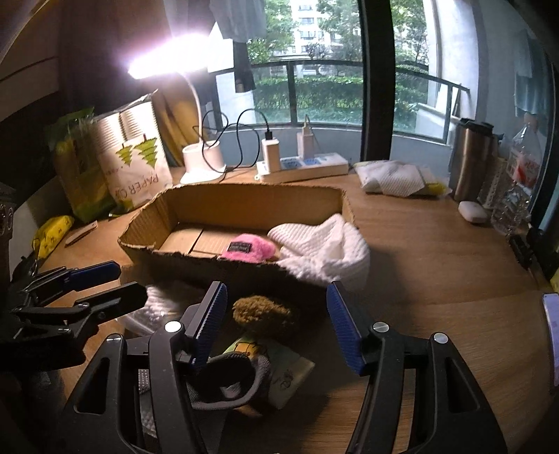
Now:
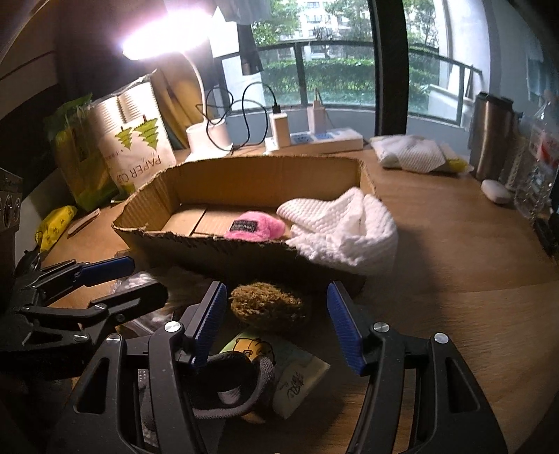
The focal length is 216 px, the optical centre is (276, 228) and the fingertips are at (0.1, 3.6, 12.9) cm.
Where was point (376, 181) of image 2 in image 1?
[358, 206]
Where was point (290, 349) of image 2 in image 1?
[282, 351]
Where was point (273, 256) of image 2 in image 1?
[267, 275]
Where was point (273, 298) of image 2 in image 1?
[268, 308]
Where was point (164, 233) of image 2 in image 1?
[173, 252]
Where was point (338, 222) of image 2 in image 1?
[321, 246]
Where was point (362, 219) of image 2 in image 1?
[342, 243]
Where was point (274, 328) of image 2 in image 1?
[269, 333]
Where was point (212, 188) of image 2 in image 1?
[209, 210]
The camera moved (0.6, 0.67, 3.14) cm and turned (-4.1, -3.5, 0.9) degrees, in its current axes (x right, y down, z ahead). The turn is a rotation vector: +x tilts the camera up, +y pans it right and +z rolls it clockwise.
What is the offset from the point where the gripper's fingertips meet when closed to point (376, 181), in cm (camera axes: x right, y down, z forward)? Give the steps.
Same point in image 1: (358, 206)
Lens distortion: small
Corrected for the turn = (358, 206) rotated by (4.1, 3.5, -0.9) degrees = (374, 188)
Shift in y = 188 - 181 = 7 px, too small to triangulate
Estimated depth ~ 29.4 cm
Right of the camera ~ 15.2 cm
Down from the camera ~ -7.1 cm
Offset = (right, down, depth) - fingertips = (15.2, -7.1, 29.4) - (0.1, 3.6, 12.9) = (15.1, -10.7, 16.5) cm
If I closed now, would that point be between the fingertips? no
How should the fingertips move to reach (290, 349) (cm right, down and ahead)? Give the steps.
Same point in image 1: (282, 351)
Lens distortion: too large to triangulate
Estimated depth ~ 12.3 cm
Right of the camera ~ 1.0 cm
Down from the camera ~ 7.9 cm
Offset = (right, down, depth) - fingertips = (1.0, 7.9, 12.3) - (0.1, 3.6, 12.9) = (0.9, 4.3, -0.6) cm
If I closed now, would that point be between the fingertips? no
